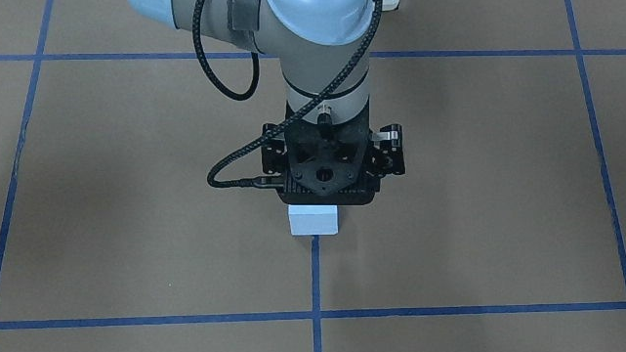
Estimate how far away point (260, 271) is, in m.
0.85
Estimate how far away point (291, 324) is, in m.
0.82
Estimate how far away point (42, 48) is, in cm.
97.4
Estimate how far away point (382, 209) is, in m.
0.89
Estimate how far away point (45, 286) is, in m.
0.83
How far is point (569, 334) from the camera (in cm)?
84.1
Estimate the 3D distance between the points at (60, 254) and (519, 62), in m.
0.69
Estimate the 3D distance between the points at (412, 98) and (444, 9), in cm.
17.6
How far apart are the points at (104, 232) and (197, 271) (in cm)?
13.5
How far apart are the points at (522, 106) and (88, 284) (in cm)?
63.9
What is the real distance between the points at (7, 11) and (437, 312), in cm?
76.7
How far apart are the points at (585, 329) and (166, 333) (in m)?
0.52
